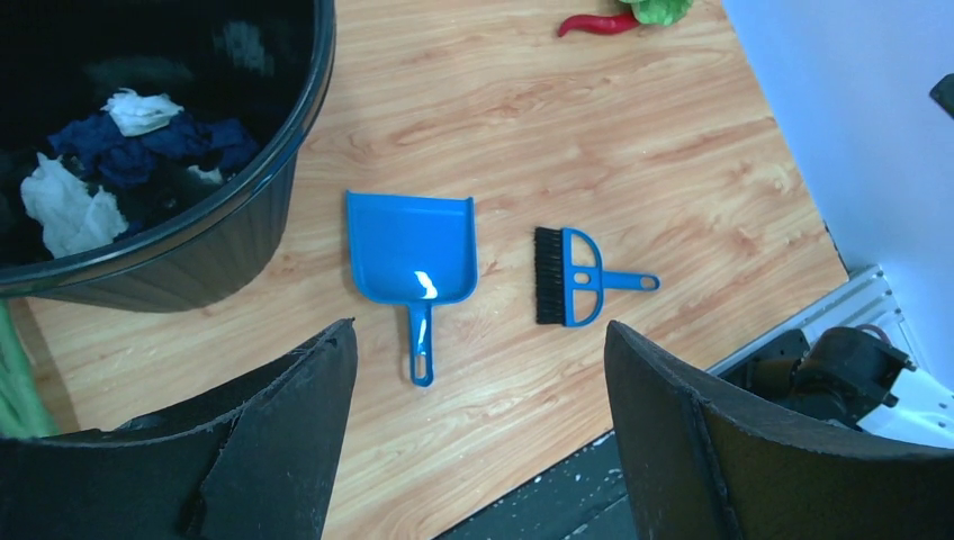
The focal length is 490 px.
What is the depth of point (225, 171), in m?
0.415
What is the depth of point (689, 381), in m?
0.098
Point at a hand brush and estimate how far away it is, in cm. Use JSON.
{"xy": [565, 278], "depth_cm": 51.9}
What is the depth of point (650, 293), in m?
0.563
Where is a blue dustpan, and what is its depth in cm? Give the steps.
Location: (412, 233)
Opposite edges: (409, 197), (420, 384)
Apparent size = √((420 − 409)² + (384 − 197)²) = 187 px
Physical size ≈ 18.1 cm
Depth = focal length × physical size ÷ apparent size = 490 × 18.1 ÷ 187 = 47.4 cm
